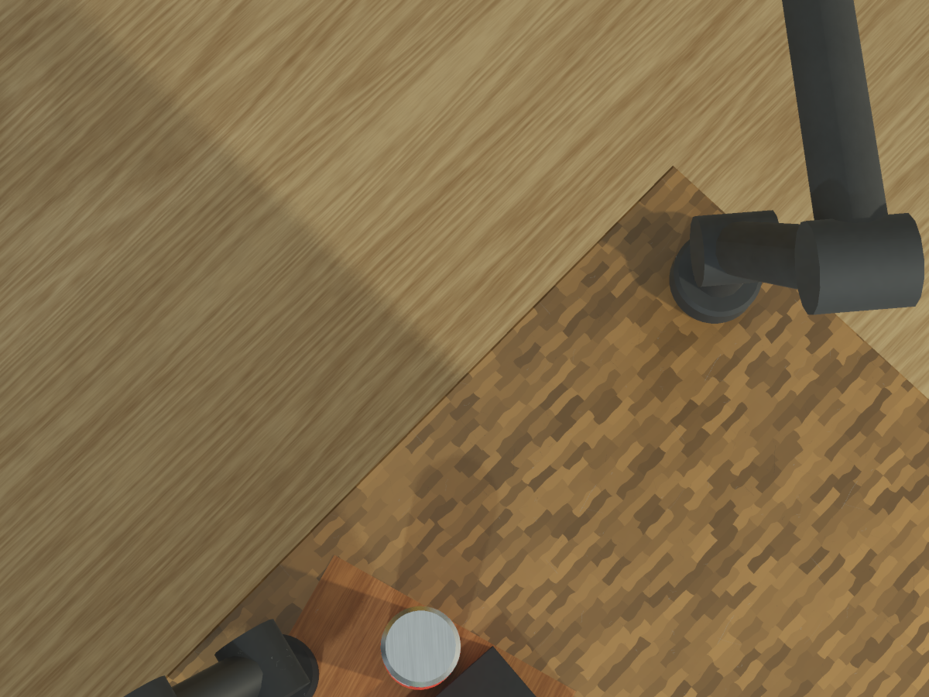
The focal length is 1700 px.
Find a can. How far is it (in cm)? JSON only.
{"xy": [420, 647], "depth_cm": 139.4}
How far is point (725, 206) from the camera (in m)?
2.47
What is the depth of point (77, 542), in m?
2.34
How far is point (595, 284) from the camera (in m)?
1.59
